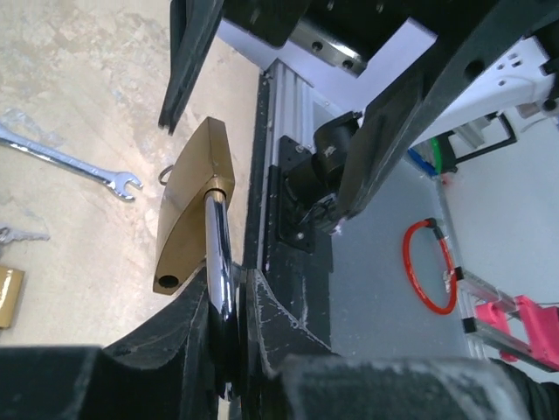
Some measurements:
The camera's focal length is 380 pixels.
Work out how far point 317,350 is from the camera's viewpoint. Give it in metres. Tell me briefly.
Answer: Somewhere near 0.075 m.
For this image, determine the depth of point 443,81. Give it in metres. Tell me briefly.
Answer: Roughly 0.163 m.
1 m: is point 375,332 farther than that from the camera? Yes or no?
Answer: No
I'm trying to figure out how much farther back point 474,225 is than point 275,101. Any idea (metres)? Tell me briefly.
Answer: Point 474,225 is farther by 2.066 m.
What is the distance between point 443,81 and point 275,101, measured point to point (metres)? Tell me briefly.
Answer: They're about 0.536 m apart.
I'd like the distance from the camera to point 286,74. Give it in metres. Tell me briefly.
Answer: Looks like 0.743 m.
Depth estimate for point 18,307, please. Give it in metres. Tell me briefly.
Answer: About 0.285 m from the camera.
